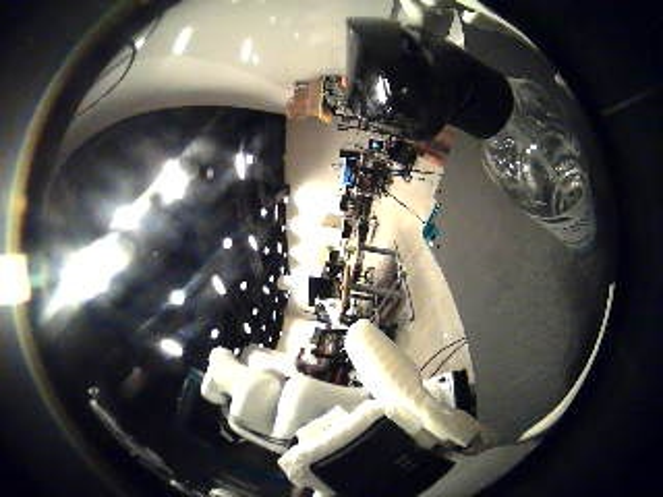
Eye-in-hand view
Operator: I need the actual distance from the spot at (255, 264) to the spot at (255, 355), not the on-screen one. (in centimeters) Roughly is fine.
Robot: 300 cm.
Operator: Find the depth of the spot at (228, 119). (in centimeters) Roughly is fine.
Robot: 256 cm.
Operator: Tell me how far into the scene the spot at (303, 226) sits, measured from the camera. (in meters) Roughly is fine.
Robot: 6.32 m.
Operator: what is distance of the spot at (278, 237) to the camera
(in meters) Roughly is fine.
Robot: 6.36 m.
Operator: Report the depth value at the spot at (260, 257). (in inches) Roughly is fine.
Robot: 208 in.
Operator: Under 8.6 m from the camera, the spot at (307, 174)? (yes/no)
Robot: Yes.
